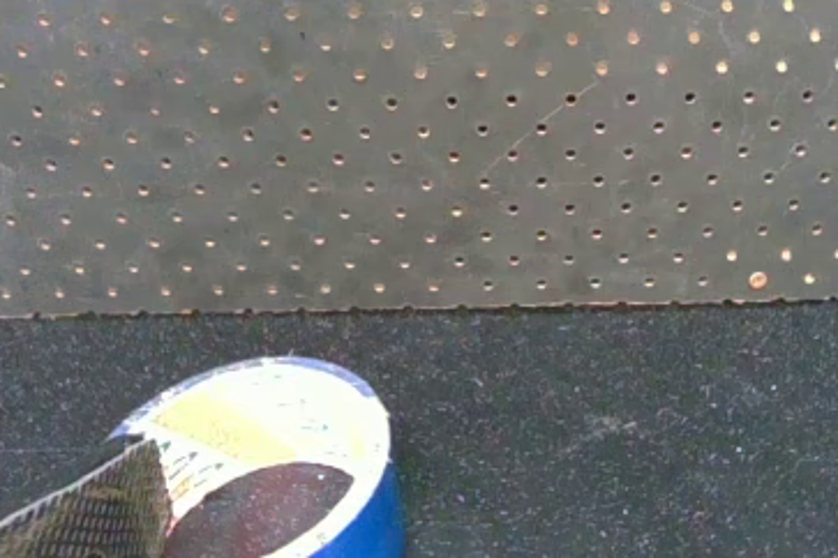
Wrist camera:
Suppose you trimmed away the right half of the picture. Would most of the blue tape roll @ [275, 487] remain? yes
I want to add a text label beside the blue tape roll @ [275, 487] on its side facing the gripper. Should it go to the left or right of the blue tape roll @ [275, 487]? right
